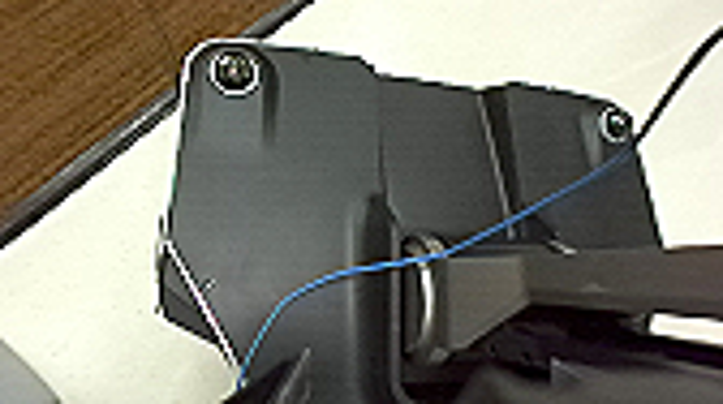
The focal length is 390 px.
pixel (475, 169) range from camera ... 0.530 metres
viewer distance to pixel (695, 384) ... 0.205 metres
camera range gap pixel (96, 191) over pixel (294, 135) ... 0.183 metres
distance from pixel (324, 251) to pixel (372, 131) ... 0.154 metres
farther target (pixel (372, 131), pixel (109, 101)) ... pixel (109, 101)
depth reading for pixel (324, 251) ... 0.400 metres
